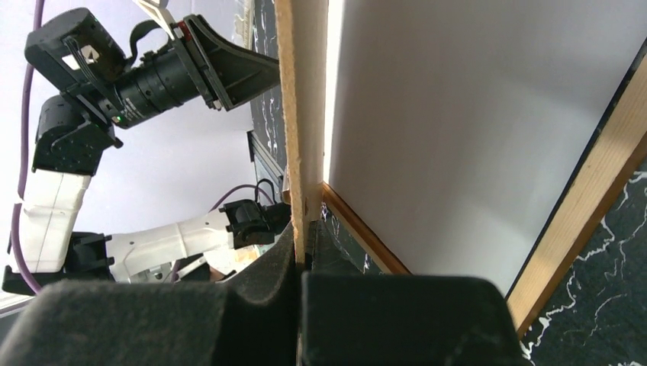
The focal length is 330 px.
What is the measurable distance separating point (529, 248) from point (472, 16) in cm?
16.3

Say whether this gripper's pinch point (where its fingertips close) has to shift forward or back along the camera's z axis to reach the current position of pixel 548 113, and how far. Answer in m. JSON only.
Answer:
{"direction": "forward", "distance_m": 0.044}

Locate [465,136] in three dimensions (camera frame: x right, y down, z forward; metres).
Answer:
(0.108, -0.039, 0.252)

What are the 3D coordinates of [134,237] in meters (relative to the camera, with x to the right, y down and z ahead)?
(-0.310, 0.083, 0.537)

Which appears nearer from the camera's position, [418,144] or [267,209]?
[418,144]

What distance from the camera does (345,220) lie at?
464 mm

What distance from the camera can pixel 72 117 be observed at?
342 mm

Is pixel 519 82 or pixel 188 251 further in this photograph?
pixel 188 251

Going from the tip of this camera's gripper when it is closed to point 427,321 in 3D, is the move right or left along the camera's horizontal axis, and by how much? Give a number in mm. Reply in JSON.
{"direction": "right", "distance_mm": 18}

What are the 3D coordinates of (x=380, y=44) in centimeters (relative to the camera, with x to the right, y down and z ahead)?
(5.3, -13.4, 31.1)

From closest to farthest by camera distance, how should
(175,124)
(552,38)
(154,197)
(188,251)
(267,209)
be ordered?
(552,38), (188,251), (267,209), (175,124), (154,197)

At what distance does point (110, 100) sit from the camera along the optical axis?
1.123 feet

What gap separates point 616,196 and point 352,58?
265mm

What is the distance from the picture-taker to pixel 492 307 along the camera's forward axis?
3.2 cm

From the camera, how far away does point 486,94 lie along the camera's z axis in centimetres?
22.7

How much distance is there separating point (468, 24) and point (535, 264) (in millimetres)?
168

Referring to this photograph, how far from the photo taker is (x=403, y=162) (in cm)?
32.9

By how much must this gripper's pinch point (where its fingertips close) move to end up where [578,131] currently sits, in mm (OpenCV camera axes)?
(149, -48, 32)

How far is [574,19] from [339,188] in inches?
13.49

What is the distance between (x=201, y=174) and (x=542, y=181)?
81.6 cm

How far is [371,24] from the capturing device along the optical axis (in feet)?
1.031

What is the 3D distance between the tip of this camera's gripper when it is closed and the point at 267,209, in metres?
0.509

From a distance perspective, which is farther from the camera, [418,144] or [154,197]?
[154,197]

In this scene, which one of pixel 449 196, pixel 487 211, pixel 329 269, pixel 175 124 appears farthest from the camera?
pixel 175 124

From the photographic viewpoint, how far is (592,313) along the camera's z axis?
20.3cm

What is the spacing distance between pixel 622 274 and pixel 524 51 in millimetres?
139

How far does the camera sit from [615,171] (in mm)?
168
